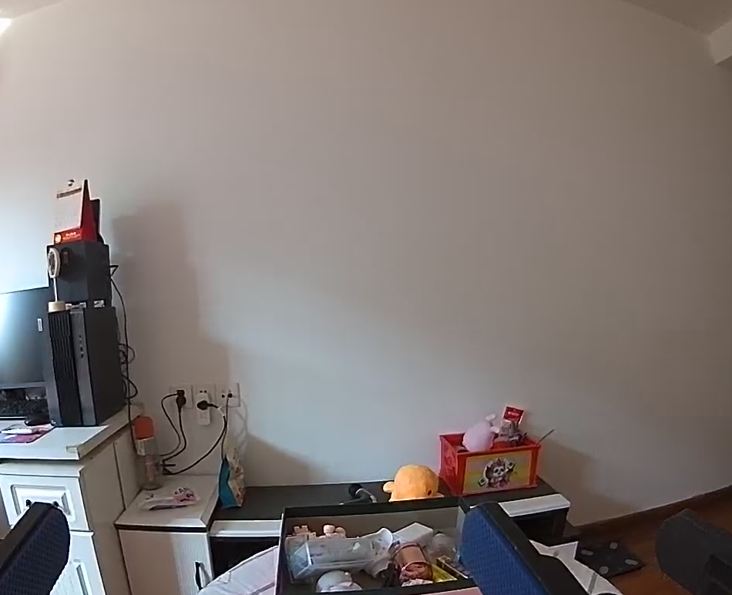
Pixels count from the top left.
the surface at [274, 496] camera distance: 1.54 m
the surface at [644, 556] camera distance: 1.59 m
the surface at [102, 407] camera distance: 1.30 m
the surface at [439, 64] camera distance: 1.82 m
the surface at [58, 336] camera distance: 1.21 m
